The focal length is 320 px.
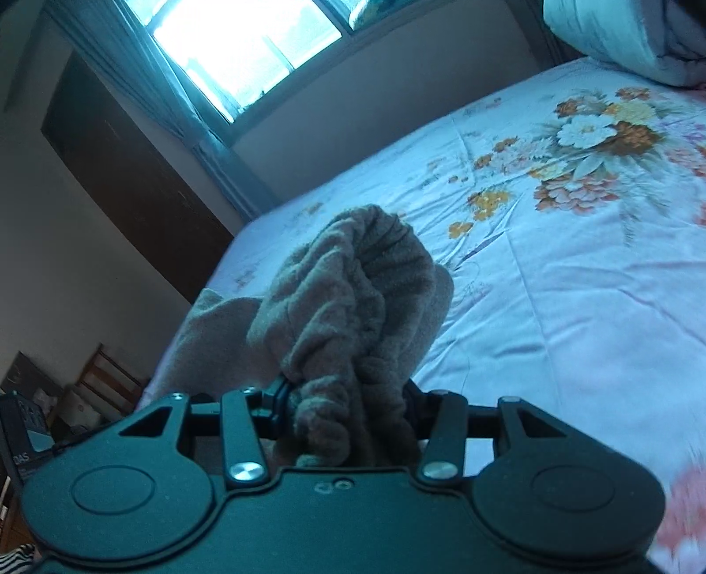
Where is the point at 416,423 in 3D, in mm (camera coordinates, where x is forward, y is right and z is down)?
(94, 22, 38)

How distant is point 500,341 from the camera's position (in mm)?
261

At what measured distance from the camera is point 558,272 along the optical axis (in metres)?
0.262

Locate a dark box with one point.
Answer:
(21, 447)

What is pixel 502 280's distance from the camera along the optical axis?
0.999 ft

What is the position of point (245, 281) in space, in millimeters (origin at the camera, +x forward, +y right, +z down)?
(860, -269, -47)

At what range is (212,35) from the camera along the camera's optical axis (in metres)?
1.189

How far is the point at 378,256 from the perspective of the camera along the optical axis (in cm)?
12.3

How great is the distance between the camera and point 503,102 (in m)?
0.680

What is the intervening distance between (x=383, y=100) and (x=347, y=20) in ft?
1.560

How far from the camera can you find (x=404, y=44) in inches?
40.36

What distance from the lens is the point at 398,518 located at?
45mm

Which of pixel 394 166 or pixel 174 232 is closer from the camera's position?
pixel 394 166

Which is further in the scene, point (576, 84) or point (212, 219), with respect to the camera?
point (212, 219)

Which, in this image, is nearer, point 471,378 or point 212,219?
point 471,378

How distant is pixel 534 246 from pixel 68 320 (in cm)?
235.7

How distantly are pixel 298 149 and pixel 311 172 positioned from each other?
0.135 m

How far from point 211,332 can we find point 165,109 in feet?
5.502
